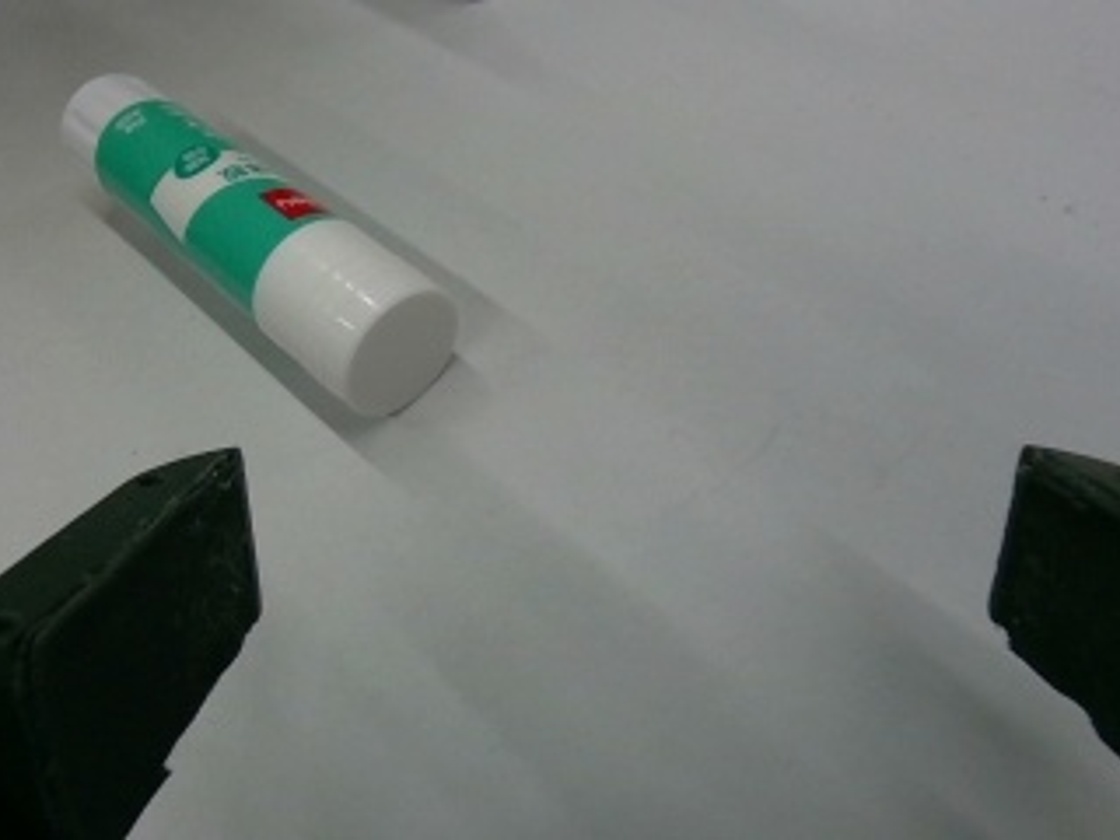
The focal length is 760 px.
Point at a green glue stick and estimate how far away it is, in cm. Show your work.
Position in the image: (344, 306)
Edges: (217, 281), (295, 190)
Apparent span = √((295 − 217)² + (281 − 190)²) = 120 px
Physical span ≈ 2.1 cm
Depth = focal length × physical span ÷ apparent span = 760 × 2.1 ÷ 120 = 13.3 cm
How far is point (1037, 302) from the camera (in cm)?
14.2
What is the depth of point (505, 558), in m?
0.12
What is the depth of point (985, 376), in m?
0.14
